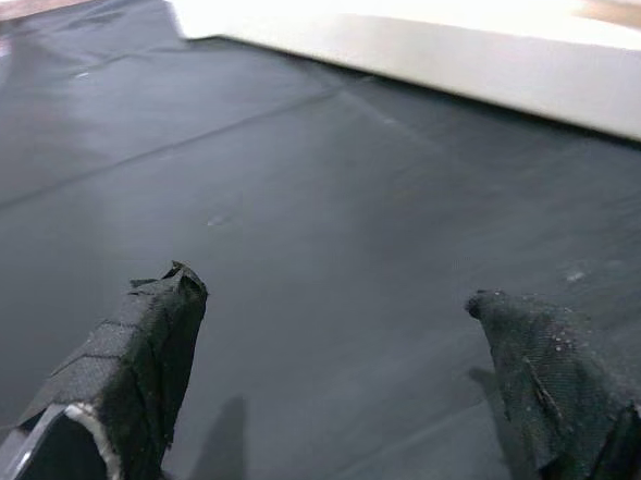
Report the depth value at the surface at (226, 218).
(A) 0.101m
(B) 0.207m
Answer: (B)
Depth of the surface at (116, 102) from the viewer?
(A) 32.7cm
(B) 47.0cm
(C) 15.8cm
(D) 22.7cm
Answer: (A)
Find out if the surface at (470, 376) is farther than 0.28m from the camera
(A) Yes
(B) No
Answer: (B)
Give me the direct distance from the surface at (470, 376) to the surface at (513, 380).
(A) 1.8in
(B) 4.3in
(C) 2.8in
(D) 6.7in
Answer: (A)
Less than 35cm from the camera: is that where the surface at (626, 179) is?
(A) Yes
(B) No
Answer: (A)
